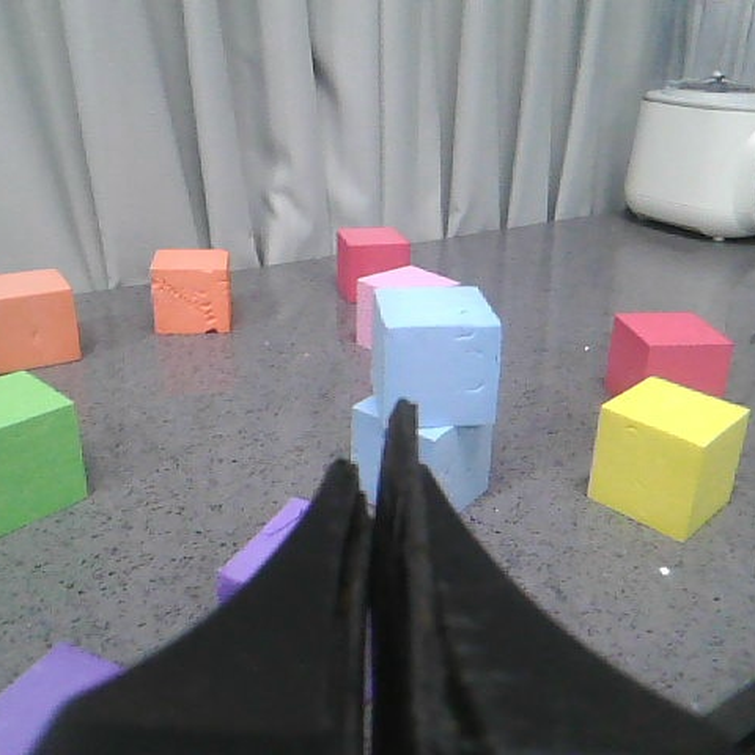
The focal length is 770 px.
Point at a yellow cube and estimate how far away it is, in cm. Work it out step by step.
Pixel: (670, 439)
Opposite edges: (596, 434), (733, 481)
Span in pixels = sqrt((733 - 596)^2 + (481 - 434)^2) = 145 px
Physical span: about 8.3 cm
Depth = focal length * physical span / span in pixels = 770 * 8.3 / 145 = 44.1 cm
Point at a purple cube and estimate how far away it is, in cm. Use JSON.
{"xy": [13, 722], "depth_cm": 23.6}
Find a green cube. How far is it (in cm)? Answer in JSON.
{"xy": [2, 436], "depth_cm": 39.6}
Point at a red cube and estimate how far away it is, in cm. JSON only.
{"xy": [677, 346], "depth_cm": 52.5}
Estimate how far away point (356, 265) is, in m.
0.741
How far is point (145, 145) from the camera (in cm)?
73.5
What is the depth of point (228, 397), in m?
0.565
